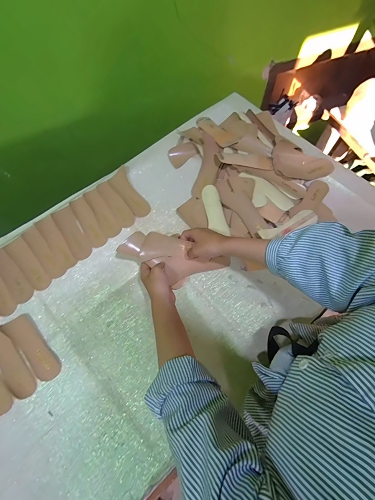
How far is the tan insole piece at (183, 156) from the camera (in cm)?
69.9
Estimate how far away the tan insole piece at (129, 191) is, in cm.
66.3
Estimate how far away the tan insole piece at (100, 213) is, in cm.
64.1
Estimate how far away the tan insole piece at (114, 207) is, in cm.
65.0
